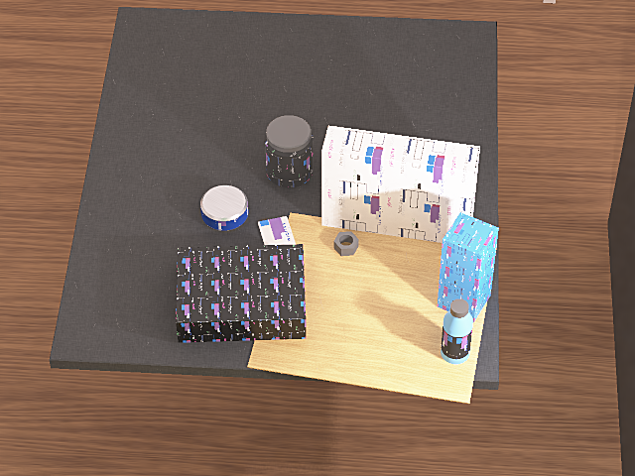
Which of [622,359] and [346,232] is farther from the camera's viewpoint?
[622,359]

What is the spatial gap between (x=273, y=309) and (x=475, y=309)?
1.130 feet

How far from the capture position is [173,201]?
3.121 meters

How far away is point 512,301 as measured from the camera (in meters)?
3.751

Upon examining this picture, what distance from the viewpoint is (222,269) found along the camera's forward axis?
2946 millimetres

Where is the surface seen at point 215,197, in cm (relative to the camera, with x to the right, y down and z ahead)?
(-18.3, -7.2, 308.1)

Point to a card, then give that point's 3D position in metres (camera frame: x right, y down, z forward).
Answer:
(276, 231), at (-0.074, -0.012, 3.072)

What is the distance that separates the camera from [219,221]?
305.3 centimetres

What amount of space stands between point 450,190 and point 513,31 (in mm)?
1438

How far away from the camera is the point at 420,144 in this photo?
2.933 metres

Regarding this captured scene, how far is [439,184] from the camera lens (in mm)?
2935

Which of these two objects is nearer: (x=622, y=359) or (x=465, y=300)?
(x=465, y=300)

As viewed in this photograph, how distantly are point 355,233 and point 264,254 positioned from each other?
0.634 ft

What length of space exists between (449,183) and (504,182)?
3.485 feet

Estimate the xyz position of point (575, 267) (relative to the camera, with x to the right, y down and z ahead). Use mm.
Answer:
(574, 65, 3811)

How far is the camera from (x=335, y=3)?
14.284 feet

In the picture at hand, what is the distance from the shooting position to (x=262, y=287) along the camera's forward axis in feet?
9.585

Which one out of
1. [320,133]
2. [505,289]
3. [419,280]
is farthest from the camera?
[505,289]
